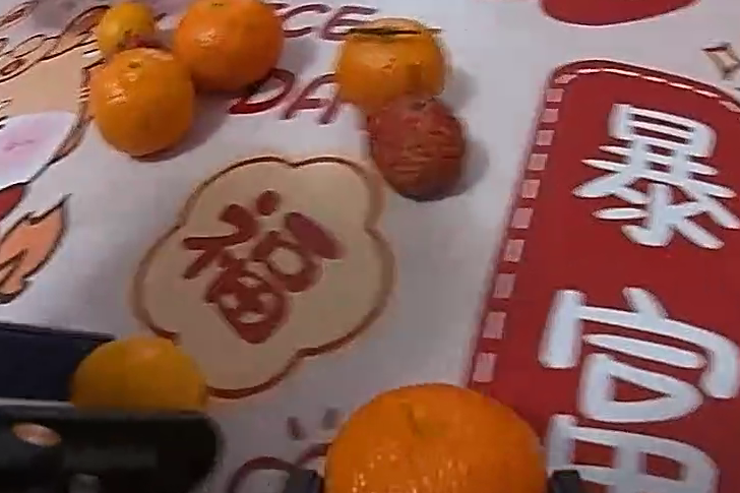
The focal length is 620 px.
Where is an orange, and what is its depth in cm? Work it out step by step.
Pixel: (434, 475)
Edge pixels: (324, 492), (545, 492)
Span in pixels = 545 − 324 = 221 px
Physical span ≈ 4.0 cm
Distance = focal length × physical span / span in pixels = 620 × 4.0 / 221 = 11.2 cm
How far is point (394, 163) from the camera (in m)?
0.183
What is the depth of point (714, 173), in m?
0.200
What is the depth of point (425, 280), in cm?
17.7
